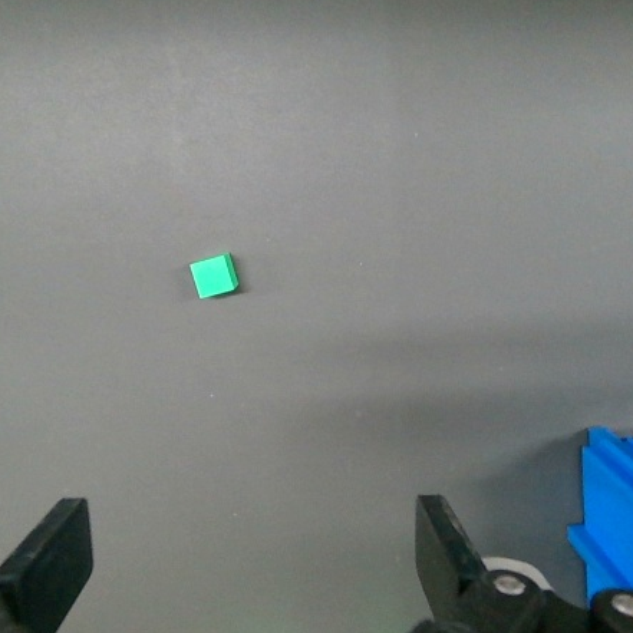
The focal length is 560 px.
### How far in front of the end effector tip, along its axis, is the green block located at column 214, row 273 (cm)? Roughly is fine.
40 cm

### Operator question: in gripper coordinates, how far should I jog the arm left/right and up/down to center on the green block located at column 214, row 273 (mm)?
left: 66 mm, up: 77 mm

